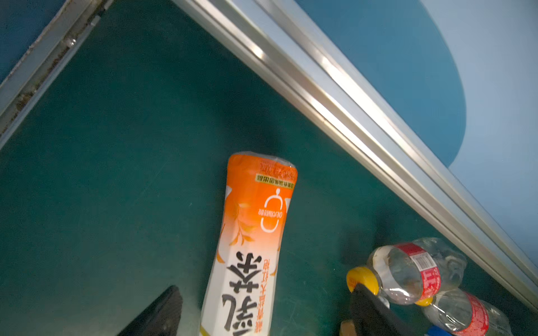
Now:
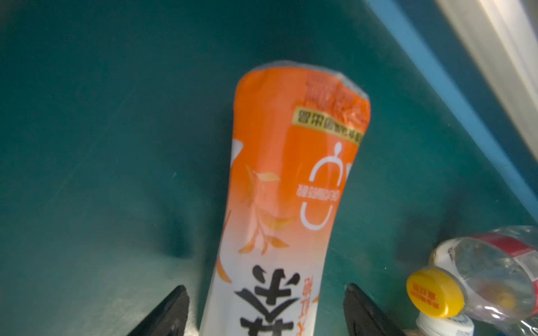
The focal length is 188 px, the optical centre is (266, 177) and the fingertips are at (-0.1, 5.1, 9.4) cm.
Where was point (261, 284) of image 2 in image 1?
[241, 261]
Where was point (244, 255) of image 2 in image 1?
[232, 246]
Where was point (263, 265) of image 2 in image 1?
[241, 251]
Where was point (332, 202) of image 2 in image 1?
[278, 217]
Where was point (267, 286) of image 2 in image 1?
[243, 262]
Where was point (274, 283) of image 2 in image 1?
[248, 261]
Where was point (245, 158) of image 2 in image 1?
[232, 196]
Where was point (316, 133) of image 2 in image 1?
[266, 184]
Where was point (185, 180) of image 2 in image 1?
[198, 207]
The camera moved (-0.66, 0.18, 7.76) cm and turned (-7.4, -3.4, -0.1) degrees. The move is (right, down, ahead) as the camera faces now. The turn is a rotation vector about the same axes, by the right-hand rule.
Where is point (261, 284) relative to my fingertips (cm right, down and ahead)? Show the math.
Match in image 1: (241, 261)
Lens distortion: small, but non-square pixels can throw off triangulation
Depth: about 8.1 cm
Right of the camera: about -0.2 cm
Down from the camera: about 4.3 cm
From the fingertips = (right, down, depth) - fingertips = (-0.2, 4.3, 8.1) - (-0.1, 5.1, 9.4) = (-0.1, -0.8, -1.3) cm
Between the fingers? maybe
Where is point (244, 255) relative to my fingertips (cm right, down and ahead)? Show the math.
Match in image 1: (232, 246)
Lens distortion: small, but non-square pixels can throw off triangulation
Depth: about 8.2 cm
Right of the camera: about -0.9 cm
Down from the camera: about 3.2 cm
From the fingertips = (right, down, depth) - fingertips = (-0.9, 3.2, 8.2) - (-0.1, 5.1, 9.4) = (-0.8, -1.9, -1.2) cm
Between the fingers? no
